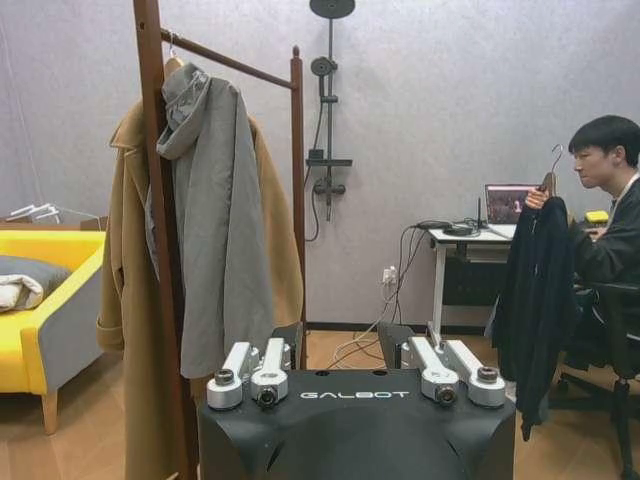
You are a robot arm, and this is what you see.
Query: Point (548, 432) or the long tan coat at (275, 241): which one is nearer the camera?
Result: the long tan coat at (275, 241)
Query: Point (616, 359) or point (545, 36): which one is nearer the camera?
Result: point (616, 359)
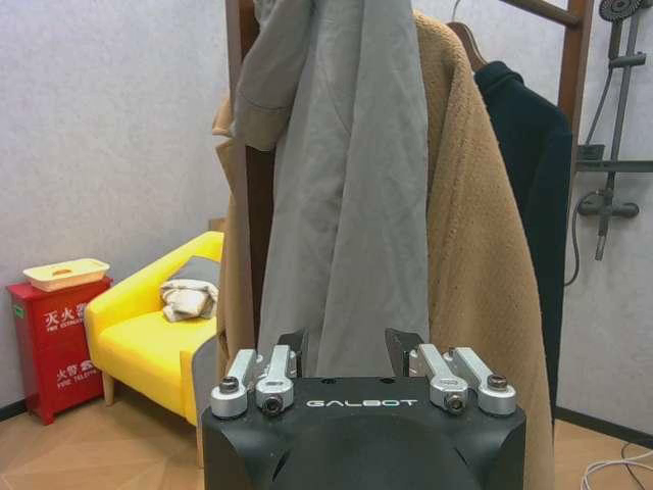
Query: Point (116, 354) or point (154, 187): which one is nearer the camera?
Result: point (116, 354)
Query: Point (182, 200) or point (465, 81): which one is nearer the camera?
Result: point (465, 81)
